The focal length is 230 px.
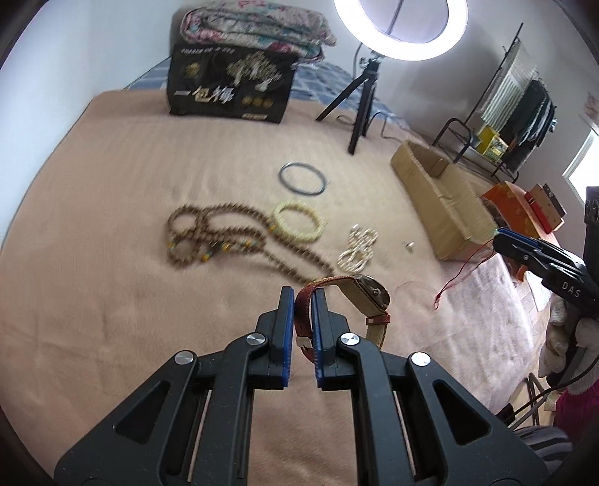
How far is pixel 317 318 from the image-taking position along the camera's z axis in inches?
3.68

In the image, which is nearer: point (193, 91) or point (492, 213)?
point (193, 91)

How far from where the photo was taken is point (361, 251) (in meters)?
0.28

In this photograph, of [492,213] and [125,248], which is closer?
[125,248]

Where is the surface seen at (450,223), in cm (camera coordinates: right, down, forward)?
(21.8, -1.9, 28.6)

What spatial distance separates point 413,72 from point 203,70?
1.87 meters

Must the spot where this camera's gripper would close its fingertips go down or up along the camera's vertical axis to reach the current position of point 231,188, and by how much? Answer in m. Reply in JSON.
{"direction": "up", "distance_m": 0.095}

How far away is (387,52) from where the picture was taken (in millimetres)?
303

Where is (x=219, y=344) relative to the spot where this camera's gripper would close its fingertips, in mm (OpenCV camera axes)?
(-68, 57, 41)

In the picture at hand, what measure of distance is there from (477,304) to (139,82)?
101.0 centimetres

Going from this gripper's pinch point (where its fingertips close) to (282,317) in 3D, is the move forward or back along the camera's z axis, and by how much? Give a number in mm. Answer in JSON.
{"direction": "back", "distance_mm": 39}

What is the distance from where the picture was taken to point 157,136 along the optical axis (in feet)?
0.98

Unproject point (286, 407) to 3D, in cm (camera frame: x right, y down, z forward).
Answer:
(-1.2, 14.4, 15.5)

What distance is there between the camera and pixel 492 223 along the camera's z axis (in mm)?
342

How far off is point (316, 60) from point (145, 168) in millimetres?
1074

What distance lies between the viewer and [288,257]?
0.798 ft

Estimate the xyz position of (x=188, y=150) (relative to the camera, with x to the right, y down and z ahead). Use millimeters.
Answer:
(-167, -128, 300)

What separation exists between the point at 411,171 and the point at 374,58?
0.776 feet

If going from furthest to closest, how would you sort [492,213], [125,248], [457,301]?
[492,213], [457,301], [125,248]

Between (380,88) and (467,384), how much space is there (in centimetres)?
197.4

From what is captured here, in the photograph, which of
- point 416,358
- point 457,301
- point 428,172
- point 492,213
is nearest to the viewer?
point 416,358

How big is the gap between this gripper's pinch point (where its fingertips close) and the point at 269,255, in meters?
0.11

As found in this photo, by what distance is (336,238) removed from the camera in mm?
279

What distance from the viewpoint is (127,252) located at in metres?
0.19

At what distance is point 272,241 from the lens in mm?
250

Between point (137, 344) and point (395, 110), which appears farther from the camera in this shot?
point (395, 110)

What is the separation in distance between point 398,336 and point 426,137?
7.413ft
